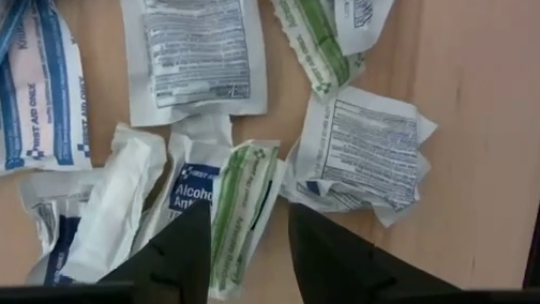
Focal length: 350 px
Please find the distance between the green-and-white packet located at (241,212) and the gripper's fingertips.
12 mm
